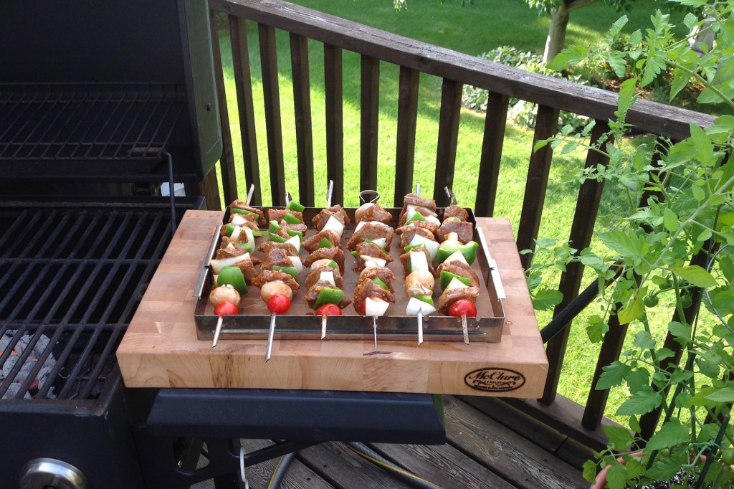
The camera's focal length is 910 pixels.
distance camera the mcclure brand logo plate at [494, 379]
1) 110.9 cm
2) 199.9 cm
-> 1) 110.9 cm
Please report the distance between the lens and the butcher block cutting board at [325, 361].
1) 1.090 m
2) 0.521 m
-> 1) 1.090 m
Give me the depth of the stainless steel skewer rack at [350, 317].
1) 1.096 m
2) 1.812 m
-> 1) 1.096 m
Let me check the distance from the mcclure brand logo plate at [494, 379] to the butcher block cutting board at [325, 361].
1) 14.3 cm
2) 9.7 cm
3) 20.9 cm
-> 3) 20.9 cm
